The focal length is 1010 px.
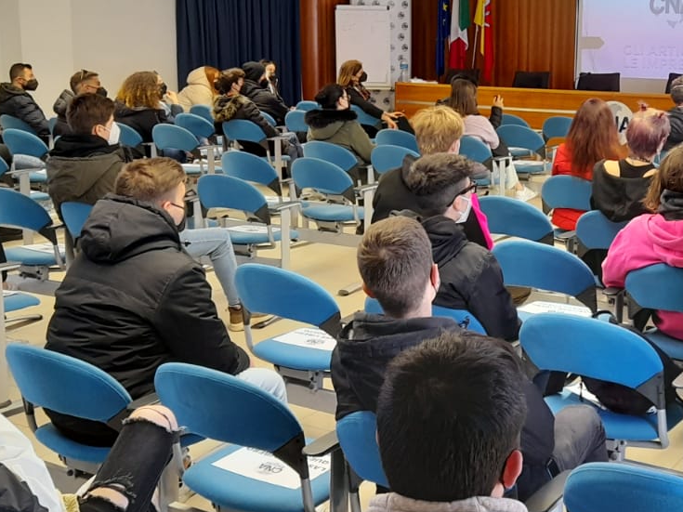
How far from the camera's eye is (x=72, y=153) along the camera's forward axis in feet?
20.1

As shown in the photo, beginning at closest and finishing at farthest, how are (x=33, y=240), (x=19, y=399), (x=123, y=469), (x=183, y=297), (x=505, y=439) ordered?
(x=505, y=439), (x=123, y=469), (x=183, y=297), (x=19, y=399), (x=33, y=240)

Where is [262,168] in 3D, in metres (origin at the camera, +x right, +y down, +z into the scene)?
(-0.55, -0.62, 7.21)

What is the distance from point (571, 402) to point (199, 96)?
9312 millimetres

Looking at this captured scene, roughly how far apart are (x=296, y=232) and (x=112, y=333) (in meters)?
3.93

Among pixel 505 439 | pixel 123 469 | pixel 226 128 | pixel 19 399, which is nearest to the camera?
pixel 505 439

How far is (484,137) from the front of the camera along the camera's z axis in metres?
8.52

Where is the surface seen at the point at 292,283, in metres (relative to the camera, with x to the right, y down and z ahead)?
(-0.18, 0.10, 3.78)

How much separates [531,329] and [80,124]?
3792mm

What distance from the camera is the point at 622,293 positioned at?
4137mm

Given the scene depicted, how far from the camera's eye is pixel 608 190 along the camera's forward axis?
199 inches

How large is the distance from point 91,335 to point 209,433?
2.06ft

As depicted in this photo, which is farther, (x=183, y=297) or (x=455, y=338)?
(x=183, y=297)

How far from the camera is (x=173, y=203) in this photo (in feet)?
12.5

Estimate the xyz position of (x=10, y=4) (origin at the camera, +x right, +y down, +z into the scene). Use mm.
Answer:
(-4006, -3082, 12720)

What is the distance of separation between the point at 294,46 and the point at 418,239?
46.4 feet

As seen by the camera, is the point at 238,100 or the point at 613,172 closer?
the point at 613,172

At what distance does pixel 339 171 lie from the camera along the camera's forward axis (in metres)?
6.65

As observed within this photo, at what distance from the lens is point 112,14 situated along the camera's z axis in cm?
1403

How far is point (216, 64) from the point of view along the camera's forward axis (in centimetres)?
1532

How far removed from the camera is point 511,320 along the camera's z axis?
11.4ft

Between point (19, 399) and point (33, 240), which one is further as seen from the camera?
point (33, 240)

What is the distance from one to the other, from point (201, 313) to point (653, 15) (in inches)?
501
